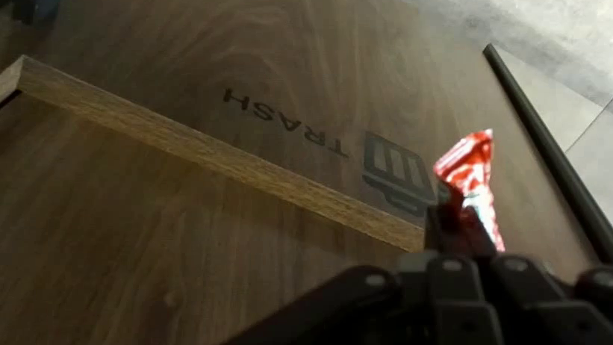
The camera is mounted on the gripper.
distance from the brown wooden panel marked TRASH @ 286,61 to the spot at pixel 598,236 is roughly 0.284 metres
Between the brown wooden panel marked TRASH @ 286,61 and the spot at pixel 119,122, the greater distance from the camera belongs to the brown wooden panel marked TRASH @ 286,61.
In the comparison between the spot at pixel 226,49 and the spot at pixel 163,197, the closer to the camera is the spot at pixel 163,197.
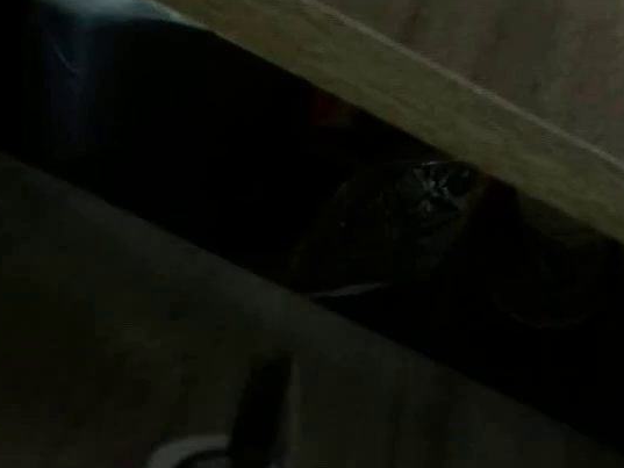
distance from the trash drawer @ 495,132 to the spot at pixel 545,178 is roughly 0.014 metres
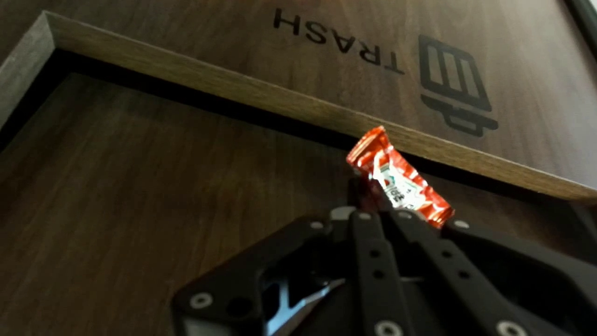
distance from the spot at pixel 204,314 to the spot at pixel 45,133 is roughly 0.108 metres
